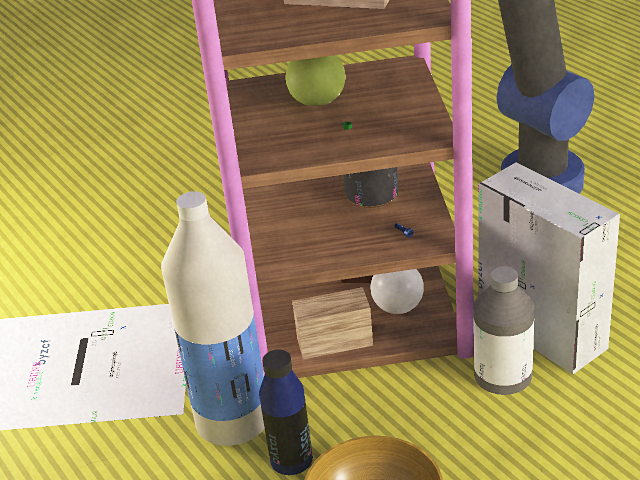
Operator: What is the distance between the camera and the bottle at <503, 335>? Round it.
Robot: The range from the camera to the bottle at <503, 335> is 1.2 meters.
Operator: What is the distance between the camera and the ball at <397, 290>? Round it.
Robot: The range from the camera to the ball at <397, 290> is 1.4 meters.
Operator: What is the distance between the camera and the point at <55, 0>? Round it.
Robot: The range from the camera to the point at <55, 0> is 2.3 meters.
Operator: What is the distance between the camera and the box at <552, 259>? Round it.
Robot: The range from the camera to the box at <552, 259> is 1.3 meters.
Operator: What is the distance between the camera and the point at <408, 149>? Round it.
Robot: The range from the camera to the point at <408, 149> is 1.2 meters.
